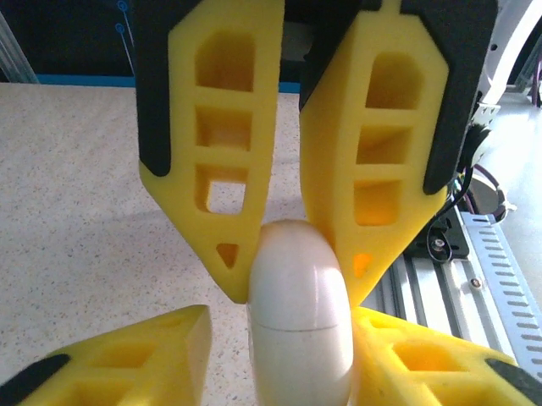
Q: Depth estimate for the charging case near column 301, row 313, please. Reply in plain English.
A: It's about 2.3 inches away.
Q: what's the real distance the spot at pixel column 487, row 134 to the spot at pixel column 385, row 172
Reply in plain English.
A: Close to 12.0 inches.
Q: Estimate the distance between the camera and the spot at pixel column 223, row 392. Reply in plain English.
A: Approximately 10.7 inches.
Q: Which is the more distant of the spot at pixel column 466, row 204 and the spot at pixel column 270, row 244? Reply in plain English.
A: It would be the spot at pixel column 466, row 204.
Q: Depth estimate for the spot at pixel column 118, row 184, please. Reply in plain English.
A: It's roughly 17.7 inches from the lens.
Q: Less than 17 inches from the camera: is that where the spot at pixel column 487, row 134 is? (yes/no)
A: Yes
